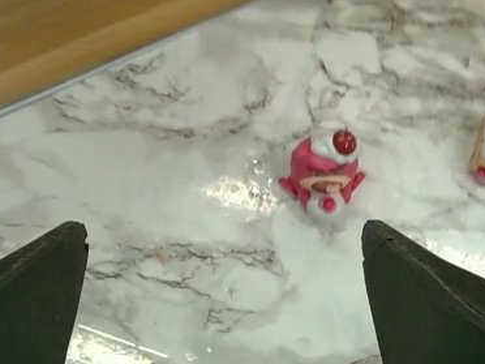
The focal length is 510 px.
Along the direction of approach, how far does the pink-red toy located at (325, 178) lie ahead of the tips? Roughly is fine. -> About 9 cm.
Test item: indicate whether the pink-red toy located at (325, 178) is located left or right of the gripper. -> Right.
